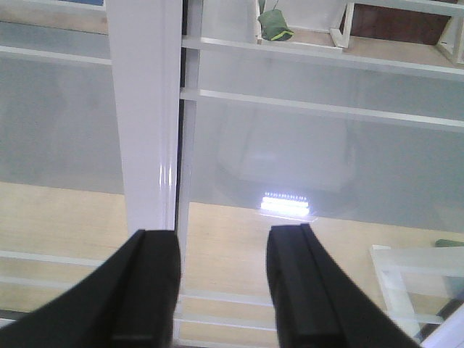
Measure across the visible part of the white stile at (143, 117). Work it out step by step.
True size ≈ 7.8 cm
Endpoints: (117, 117), (177, 117)
Size in pixels = 177 - 117 = 60 px
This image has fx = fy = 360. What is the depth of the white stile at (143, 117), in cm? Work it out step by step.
Depth = focal length * true size / size in pixels = 360 * 7.8 / 60 = 46.8 cm
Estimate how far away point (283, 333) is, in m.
0.084
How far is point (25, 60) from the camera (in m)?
0.442
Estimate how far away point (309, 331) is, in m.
0.072
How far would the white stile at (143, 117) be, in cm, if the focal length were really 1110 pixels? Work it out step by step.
Depth = focal length * true size / size in pixels = 1110 * 7.8 / 60 = 144.3 cm
